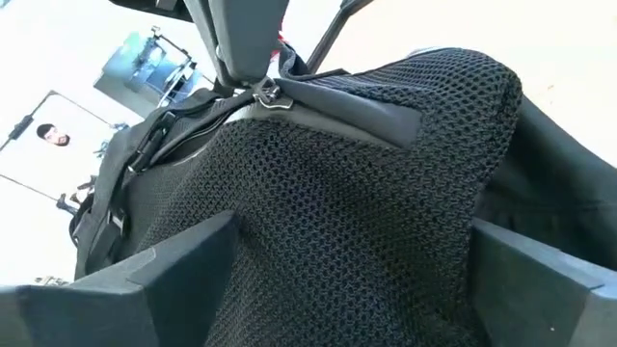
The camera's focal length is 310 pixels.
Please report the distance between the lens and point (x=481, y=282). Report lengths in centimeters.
~8.5 cm

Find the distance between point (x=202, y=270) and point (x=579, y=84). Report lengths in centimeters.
~22.7 cm

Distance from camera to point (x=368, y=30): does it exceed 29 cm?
Yep

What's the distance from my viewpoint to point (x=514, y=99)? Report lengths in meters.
~0.092 m

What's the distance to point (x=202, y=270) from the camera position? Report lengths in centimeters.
~8.2 cm

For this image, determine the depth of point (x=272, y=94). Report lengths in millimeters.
~117 mm

